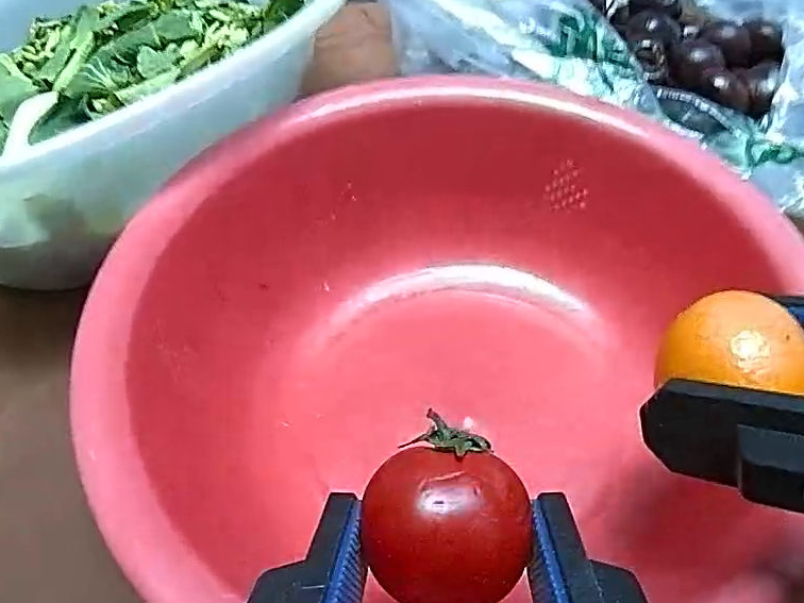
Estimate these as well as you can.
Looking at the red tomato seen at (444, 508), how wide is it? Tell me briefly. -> 3.2cm, roughly.
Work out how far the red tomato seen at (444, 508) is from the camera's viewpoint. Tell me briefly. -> Looks like 10.7cm.
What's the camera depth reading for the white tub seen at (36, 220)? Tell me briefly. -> It's roughly 17.7cm from the lens.
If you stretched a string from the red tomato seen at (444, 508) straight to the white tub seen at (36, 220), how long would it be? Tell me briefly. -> Somewhere around 16.1cm.
